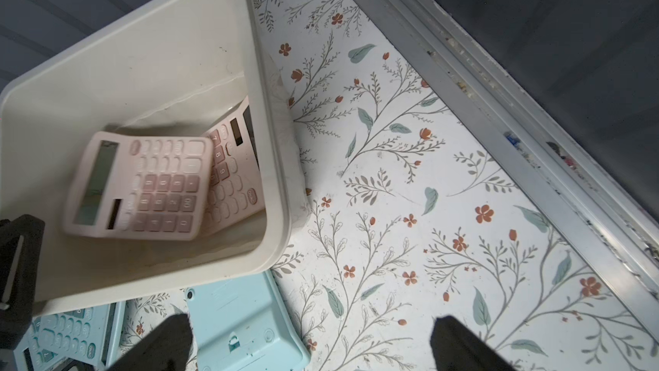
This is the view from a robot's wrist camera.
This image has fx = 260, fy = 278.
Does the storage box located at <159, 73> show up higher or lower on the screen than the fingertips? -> Higher
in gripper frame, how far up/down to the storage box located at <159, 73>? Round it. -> Up by 6 cm
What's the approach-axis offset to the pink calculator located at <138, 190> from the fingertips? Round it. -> 21 cm
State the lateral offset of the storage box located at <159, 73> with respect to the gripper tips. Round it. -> Left by 17 cm
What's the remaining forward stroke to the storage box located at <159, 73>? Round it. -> 23 cm
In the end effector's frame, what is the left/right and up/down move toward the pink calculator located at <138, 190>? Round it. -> Left by 21 cm and down by 6 cm
